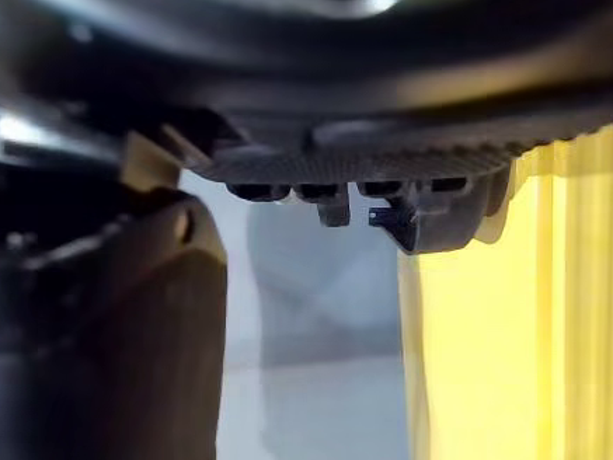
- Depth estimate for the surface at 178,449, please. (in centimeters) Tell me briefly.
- Roughly 6.5 cm.
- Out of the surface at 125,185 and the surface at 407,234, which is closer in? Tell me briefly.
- The surface at 125,185 is closer.
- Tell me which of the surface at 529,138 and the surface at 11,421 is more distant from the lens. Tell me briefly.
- The surface at 529,138 is the more distant one.
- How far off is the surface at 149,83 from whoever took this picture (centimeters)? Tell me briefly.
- About 5.6 cm.
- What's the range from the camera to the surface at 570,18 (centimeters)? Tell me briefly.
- It's about 4.9 cm away.
